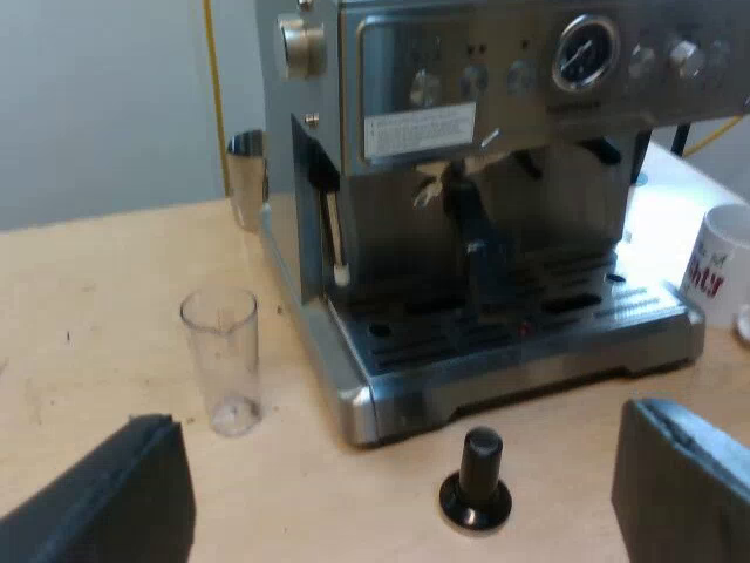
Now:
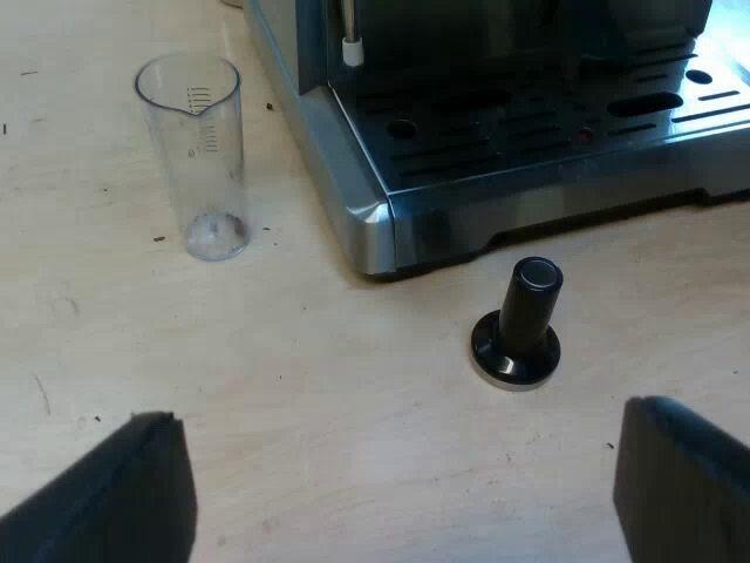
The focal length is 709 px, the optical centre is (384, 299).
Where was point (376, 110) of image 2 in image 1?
[361, 314]
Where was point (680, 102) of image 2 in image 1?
[599, 300]
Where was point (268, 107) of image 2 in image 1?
[279, 311]
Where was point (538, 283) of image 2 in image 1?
[484, 448]
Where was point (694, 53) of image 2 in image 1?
[611, 260]
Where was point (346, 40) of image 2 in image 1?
[336, 265]
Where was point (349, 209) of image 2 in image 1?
[340, 392]
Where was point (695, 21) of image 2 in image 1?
[614, 233]
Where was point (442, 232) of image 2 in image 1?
[413, 408]
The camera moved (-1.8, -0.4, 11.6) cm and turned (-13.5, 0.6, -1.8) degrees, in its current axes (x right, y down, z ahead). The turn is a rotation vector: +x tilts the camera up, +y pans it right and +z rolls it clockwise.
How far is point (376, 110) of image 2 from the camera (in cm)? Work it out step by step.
Match in image 1: (361, 314)
Lens distortion: small
Corrected for the turn = (361, 314) rotated by (13.5, -0.6, 1.8) degrees = (355, 144)
Disparity in y = 144 − 110 = 34 px
Pixels from centre = 144 − 299 = -155 px
Depth = (focal length × move down − pixels from centre × move ahead) ÷ disparity = (709 × (-0.4) − (-155) × 11.6) ÷ 34 = (-283.6 − (-1798)) ÷ 34 = 1514.4 ÷ 34 = 44.5 cm
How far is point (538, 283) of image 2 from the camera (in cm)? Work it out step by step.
Match in image 1: (484, 448)
Lens distortion: small
Corrected for the turn = (484, 448) rotated by (13.5, -0.6, 1.8) degrees = (472, 282)
Disparity in x = 472 − 538 = -66 px
Pixels from centre = 472 − 384 = 88 px
Depth = (focal length × move right − pixels from centre × move ahead) ÷ disparity = (709 × (-1.8) − 88 × 11.6) ÷ (-66) = (-1276.2 − 1020.8) ÷ (-66) = -2297 ÷ (-66) = 34.8 cm
